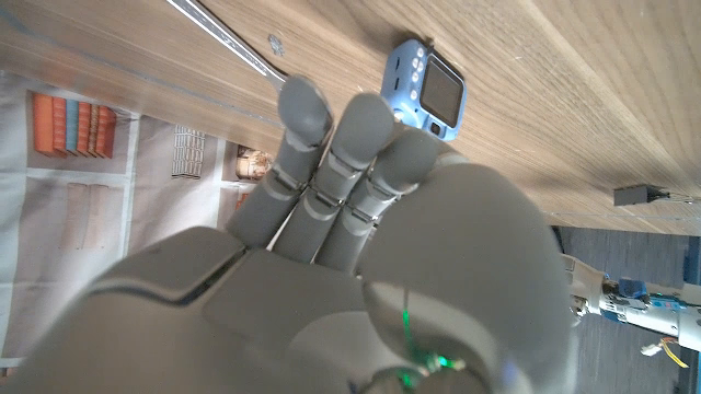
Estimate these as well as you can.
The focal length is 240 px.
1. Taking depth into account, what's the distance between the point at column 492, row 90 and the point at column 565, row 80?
5.2 cm
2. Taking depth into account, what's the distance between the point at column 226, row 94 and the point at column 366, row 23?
26.1 cm
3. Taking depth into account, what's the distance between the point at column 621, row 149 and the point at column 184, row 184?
78.5 cm
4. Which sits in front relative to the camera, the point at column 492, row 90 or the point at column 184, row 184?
the point at column 492, row 90
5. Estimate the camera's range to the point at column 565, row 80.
19.5 cm
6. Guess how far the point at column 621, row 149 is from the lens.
27.6 cm
